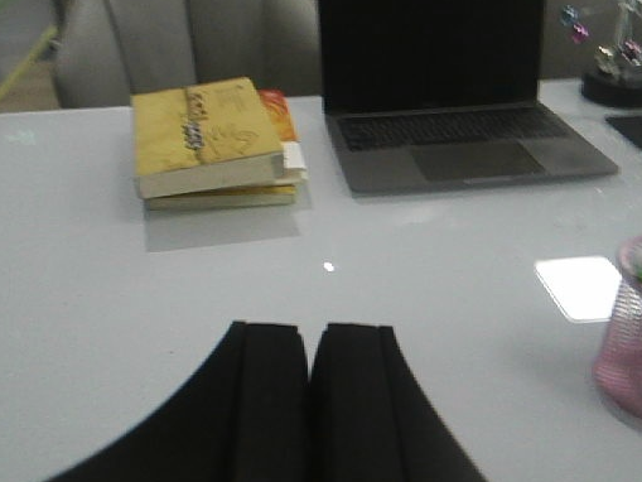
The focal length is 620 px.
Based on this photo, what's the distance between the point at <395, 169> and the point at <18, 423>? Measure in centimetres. 44.7
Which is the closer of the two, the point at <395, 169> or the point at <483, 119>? point at <395, 169>
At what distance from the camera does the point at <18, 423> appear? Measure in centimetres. 40.9
